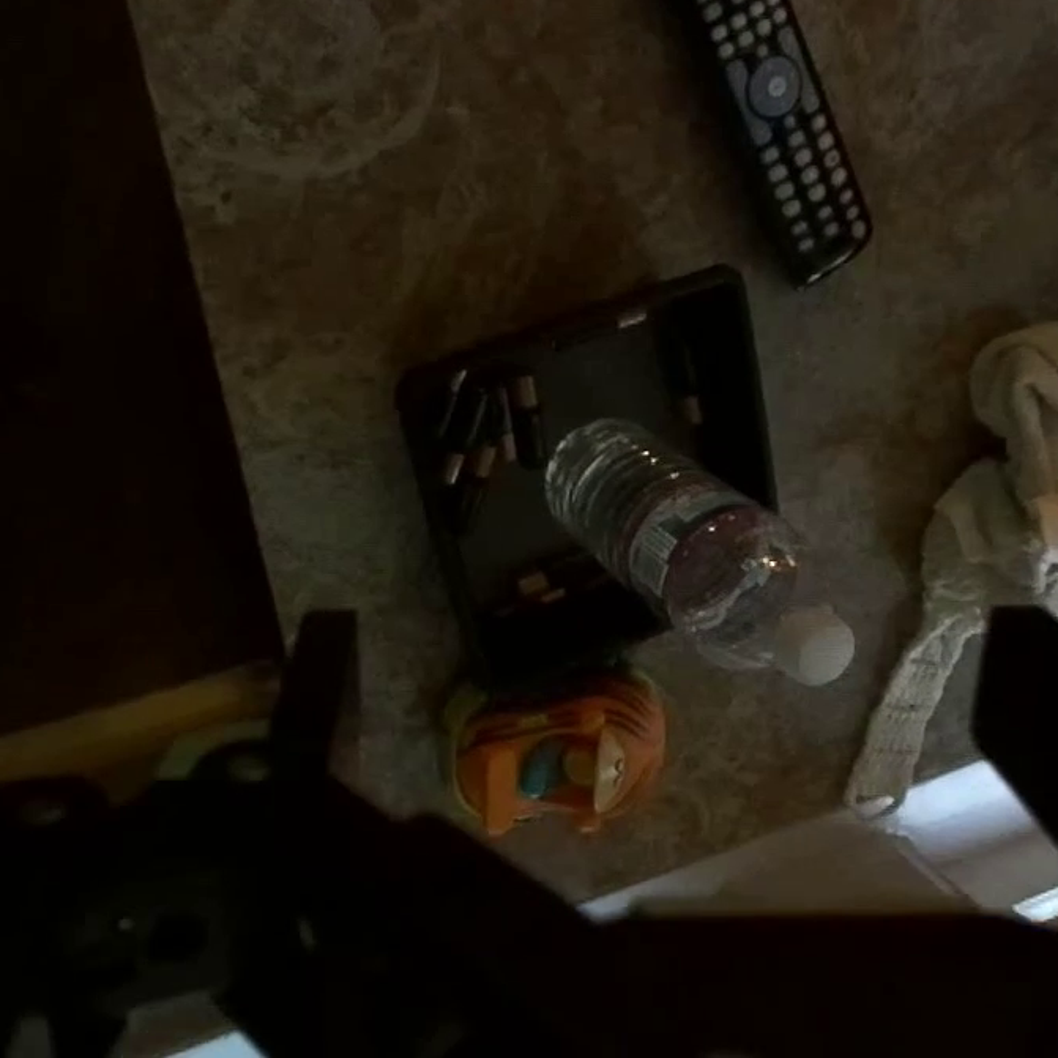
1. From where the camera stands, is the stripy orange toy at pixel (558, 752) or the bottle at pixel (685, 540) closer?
The bottle is nearer.
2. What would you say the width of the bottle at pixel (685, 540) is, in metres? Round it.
I'd estimate 0.06 metres.
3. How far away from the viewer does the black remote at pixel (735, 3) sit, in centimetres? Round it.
Roughly 50 centimetres from the viewpoint.
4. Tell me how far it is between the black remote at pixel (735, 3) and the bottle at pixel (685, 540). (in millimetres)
Roughly 237 millimetres.
